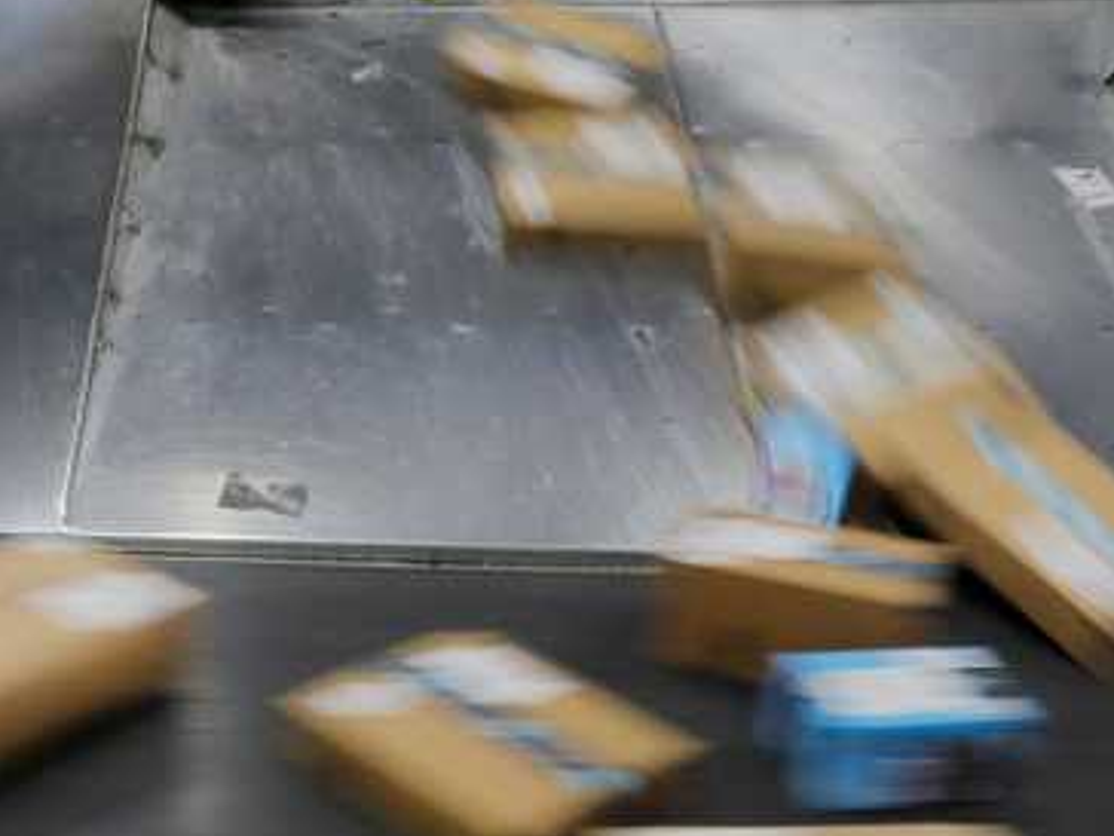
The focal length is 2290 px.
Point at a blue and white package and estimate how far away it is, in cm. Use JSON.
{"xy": [898, 727], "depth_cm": 161.7}
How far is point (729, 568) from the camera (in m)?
1.791
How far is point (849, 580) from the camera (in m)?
1.790
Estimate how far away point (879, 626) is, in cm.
178.9
